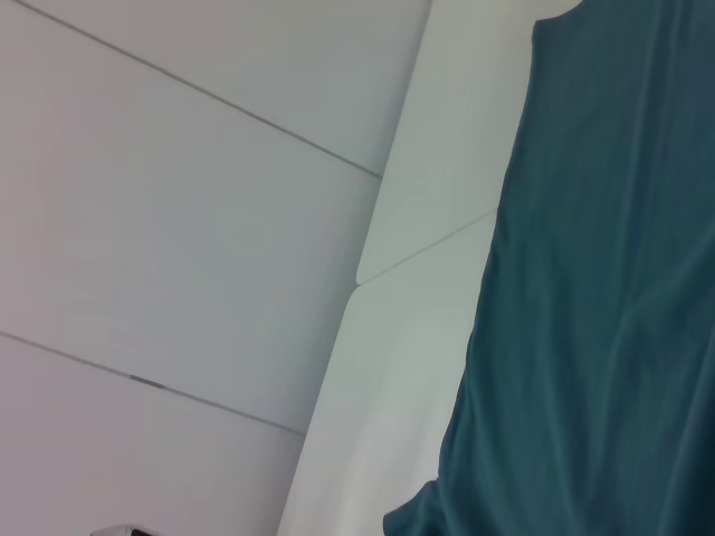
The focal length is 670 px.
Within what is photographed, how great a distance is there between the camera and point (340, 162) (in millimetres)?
1002

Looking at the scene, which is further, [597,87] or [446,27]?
[446,27]

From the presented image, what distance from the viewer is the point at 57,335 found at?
32.53 inches

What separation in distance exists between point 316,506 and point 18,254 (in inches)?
18.43

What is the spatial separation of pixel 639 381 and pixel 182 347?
0.634 m

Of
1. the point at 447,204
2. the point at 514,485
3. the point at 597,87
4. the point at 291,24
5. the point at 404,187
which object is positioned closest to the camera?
the point at 514,485

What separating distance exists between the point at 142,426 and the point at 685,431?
678 mm

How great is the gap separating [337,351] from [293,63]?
0.440m

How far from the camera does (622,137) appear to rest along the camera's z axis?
1.556ft

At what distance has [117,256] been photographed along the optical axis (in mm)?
868

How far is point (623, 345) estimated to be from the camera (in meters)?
0.386

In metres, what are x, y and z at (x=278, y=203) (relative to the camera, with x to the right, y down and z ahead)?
(-0.121, -0.095, 0.956)

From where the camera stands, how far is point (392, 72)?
1065 mm

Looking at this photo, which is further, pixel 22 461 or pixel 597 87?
pixel 22 461

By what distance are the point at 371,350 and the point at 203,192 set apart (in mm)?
339

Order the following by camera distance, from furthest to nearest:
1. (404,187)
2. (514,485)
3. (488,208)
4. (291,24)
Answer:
(291,24), (404,187), (488,208), (514,485)

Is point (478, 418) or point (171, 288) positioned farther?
point (171, 288)

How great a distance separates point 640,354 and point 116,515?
669mm

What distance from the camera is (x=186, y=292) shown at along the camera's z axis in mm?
889

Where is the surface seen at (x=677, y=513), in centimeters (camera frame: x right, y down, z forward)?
(14.2, 11.0, 31.0)

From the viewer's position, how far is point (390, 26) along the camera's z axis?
3.545 feet

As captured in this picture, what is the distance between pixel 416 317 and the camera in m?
0.685

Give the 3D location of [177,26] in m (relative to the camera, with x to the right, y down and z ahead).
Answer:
(-0.262, -0.343, 0.956)
